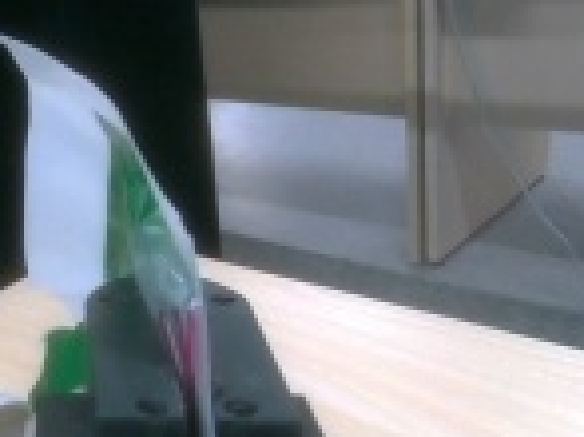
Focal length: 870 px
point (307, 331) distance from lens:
57.8 cm
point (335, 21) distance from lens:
198.4 cm
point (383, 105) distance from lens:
201.5 cm
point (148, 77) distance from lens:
152.3 cm
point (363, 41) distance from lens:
196.8 cm
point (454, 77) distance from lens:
192.8 cm
